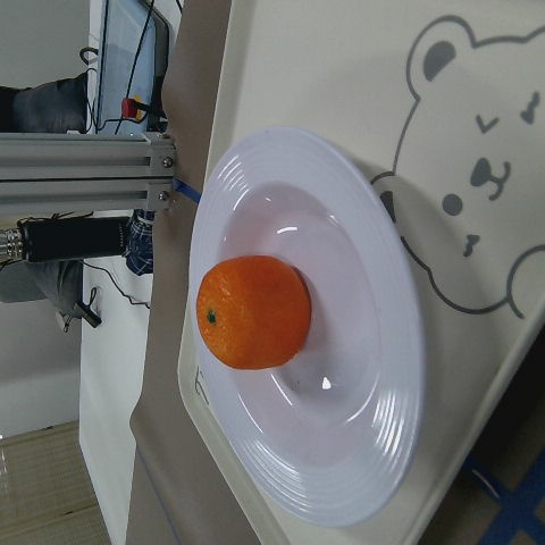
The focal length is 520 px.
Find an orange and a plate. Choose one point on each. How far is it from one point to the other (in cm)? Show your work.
Orange: pixel (252, 301), depth ≈ 29.7 cm
Plate: pixel (320, 426), depth ≈ 32.1 cm
Offset across the image ≈ 8.8 cm
Depth offset = 32.1 − 29.7 = 2.4 cm
Total distance = √(offset across the image² + depth offset²) = √(8.8² + 2.4²) = 9.1 cm
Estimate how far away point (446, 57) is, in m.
0.221
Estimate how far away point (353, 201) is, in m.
0.235
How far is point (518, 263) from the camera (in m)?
0.202
